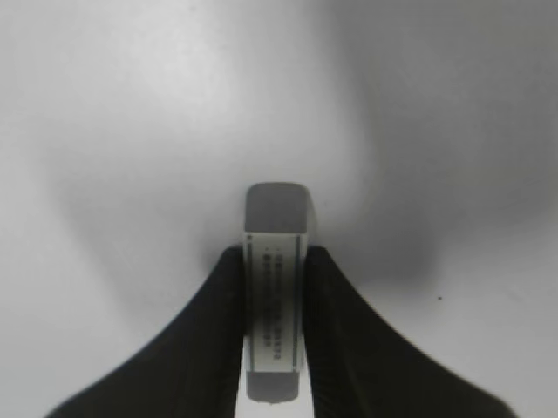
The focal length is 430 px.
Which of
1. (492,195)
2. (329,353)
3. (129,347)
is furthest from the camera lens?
(129,347)

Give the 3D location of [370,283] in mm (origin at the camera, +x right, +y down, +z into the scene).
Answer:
(24, 24, 114)

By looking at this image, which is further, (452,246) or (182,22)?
(452,246)

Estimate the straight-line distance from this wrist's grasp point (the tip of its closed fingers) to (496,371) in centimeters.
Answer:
6.9

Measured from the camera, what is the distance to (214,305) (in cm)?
8.8

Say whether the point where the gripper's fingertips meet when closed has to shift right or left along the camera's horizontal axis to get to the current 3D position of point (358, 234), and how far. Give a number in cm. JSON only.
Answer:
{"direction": "right", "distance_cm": 2.1}

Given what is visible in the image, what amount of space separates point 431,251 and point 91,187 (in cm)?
8.5

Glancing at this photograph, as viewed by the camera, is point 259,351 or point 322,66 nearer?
point 322,66

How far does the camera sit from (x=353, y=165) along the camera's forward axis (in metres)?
0.100

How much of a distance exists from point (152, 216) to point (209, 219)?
0.56 inches

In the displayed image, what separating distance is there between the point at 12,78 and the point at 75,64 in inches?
0.58

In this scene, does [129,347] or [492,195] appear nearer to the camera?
[492,195]

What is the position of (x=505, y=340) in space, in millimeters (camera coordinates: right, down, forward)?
(63, 41, 120)

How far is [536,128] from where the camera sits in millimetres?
95

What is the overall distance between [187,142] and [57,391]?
3.68 inches

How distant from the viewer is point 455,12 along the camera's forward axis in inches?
3.37

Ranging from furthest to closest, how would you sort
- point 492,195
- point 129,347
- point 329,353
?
point 129,347 > point 492,195 > point 329,353

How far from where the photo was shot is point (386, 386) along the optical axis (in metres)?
0.061

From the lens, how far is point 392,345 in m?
0.074

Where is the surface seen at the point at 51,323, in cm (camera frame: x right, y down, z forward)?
(-6.5, 3.7, 12.1)

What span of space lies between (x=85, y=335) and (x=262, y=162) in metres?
0.074

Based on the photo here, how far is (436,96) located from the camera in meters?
0.093

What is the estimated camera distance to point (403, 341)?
75mm

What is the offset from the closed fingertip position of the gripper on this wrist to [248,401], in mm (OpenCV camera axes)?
(-9, 40, 14)

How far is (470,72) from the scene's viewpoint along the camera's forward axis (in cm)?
9.0

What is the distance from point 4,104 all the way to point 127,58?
3.0 centimetres

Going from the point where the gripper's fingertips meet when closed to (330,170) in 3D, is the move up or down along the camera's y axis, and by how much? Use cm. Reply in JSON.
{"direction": "up", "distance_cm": 3.1}
